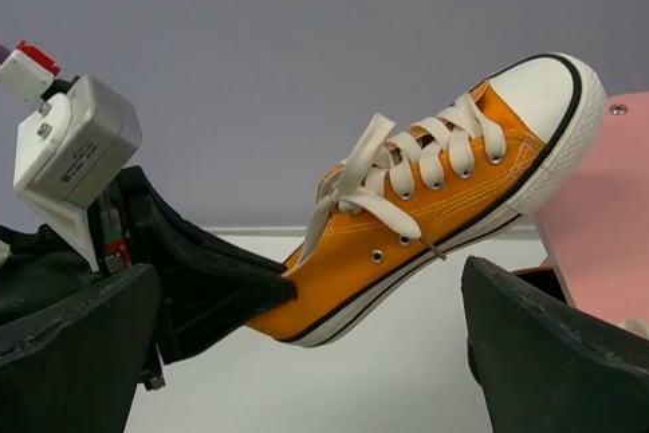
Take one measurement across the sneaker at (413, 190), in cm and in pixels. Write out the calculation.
Physical size ~ 20.8 cm
Edge pixels: (284, 274), (595, 73)
Apparent size = sqrt((595 - 284)**2 + (274 - 73)**2) = 370 px
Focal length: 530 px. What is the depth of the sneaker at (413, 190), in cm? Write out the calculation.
Depth = focal length * physical size / apparent size = 530 * 20.8 / 370 = 29.8 cm
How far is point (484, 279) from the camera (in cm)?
12.8
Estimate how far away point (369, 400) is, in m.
0.67
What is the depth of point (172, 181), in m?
0.95
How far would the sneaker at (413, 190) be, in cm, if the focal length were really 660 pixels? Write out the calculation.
Depth = focal length * physical size / apparent size = 660 * 20.8 / 370 = 37.1 cm
